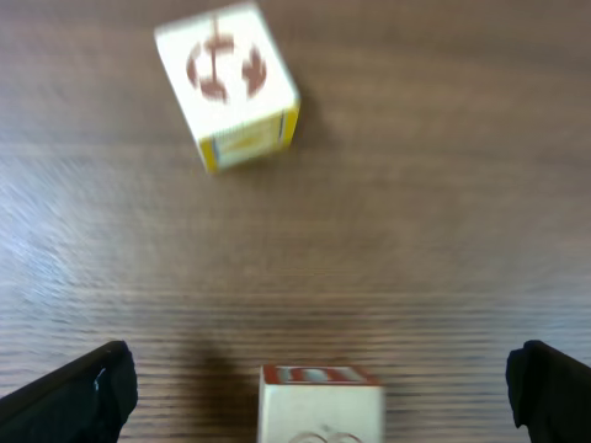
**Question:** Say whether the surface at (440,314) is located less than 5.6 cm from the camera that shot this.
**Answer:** No

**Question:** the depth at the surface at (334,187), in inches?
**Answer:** 5.4 in

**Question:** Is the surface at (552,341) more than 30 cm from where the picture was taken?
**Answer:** No

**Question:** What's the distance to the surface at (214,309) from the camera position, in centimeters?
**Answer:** 12.6 cm

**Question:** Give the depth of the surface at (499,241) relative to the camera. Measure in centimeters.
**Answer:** 13.7 cm

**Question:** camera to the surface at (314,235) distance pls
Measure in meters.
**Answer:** 0.133 m

